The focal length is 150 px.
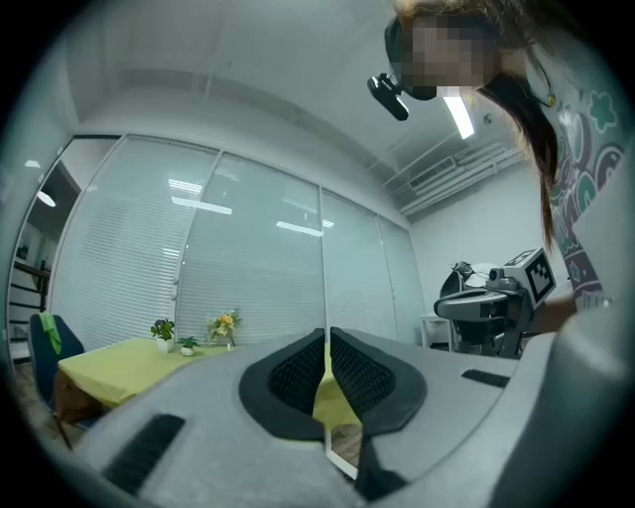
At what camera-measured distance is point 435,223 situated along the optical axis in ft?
7.808

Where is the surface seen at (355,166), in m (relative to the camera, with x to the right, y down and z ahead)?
(0.599, -1.546, 2.370)

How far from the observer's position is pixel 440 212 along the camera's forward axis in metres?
2.317

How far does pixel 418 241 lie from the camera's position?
262.2cm

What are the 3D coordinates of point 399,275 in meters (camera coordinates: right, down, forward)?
(1.146, 0.313, 2.050)

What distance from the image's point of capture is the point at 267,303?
38.59 inches

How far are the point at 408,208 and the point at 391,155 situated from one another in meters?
1.043

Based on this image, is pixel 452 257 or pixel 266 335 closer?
pixel 266 335

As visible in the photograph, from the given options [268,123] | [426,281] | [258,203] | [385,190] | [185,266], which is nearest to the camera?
[185,266]

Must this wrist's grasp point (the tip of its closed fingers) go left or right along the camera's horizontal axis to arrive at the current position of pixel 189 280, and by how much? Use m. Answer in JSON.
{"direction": "left", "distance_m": 0.821}

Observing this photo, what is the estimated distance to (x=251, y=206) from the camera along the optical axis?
3.682 ft

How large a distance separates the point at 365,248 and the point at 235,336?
1.565 meters

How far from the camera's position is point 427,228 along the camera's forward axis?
250.5cm

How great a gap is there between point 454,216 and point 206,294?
342.9cm

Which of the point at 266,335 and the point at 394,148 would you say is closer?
the point at 266,335

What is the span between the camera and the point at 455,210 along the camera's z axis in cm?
206.1

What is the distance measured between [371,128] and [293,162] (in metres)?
1.418

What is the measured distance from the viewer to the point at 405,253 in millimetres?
2387

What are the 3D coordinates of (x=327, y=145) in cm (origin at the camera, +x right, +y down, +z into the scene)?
(10.3, -175.9, 210.2)

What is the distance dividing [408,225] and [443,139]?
1.723 m

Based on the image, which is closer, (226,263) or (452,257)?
(226,263)

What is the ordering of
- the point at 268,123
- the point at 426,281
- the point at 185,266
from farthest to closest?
the point at 426,281
the point at 268,123
the point at 185,266

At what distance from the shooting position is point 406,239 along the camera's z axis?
2584mm

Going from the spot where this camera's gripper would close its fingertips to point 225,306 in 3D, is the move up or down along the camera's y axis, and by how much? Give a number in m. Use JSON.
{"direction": "down", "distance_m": 0.275}

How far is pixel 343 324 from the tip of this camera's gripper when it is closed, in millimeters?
1299

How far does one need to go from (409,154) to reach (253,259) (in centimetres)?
298.9

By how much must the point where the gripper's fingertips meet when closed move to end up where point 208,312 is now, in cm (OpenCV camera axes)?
(-69.3, 30.0, 64.2)
